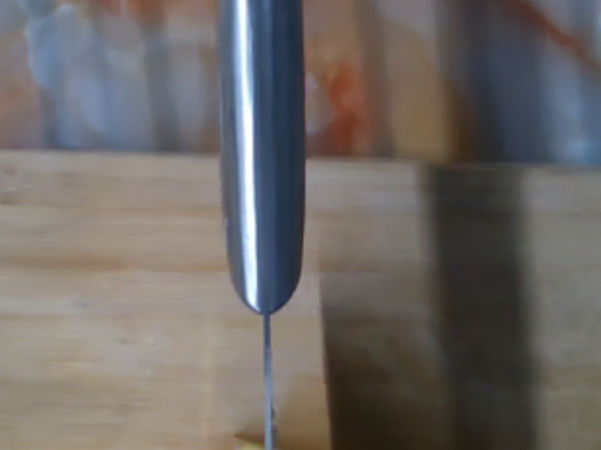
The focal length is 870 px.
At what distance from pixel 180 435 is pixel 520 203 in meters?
0.145

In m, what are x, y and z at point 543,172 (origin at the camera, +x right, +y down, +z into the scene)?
(0.086, -0.018, 0.312)

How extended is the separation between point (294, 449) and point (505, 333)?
0.085 metres

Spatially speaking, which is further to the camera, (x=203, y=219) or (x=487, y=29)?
(x=487, y=29)

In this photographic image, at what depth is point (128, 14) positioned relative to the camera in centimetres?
32.3

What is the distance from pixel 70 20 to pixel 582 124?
0.193m

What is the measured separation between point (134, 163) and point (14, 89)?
0.056 meters

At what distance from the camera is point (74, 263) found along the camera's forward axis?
0.991 ft

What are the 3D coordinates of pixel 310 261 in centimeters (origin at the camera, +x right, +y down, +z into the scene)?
(0.3, 1.3, 30.6)

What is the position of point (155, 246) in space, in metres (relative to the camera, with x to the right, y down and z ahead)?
(-0.051, 0.007, 0.304)

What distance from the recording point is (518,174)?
312 mm

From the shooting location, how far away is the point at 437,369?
30.7cm

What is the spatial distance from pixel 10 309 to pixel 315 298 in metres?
0.106

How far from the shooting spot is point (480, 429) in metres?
0.307

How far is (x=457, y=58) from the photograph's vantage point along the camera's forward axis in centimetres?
32.9

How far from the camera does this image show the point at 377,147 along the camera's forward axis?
0.326 metres

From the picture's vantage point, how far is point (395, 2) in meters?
0.328

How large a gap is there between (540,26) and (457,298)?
0.353ft

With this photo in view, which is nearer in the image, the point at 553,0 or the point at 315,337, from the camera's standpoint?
the point at 315,337

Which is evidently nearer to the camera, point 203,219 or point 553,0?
point 203,219

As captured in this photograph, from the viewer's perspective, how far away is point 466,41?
1.079ft
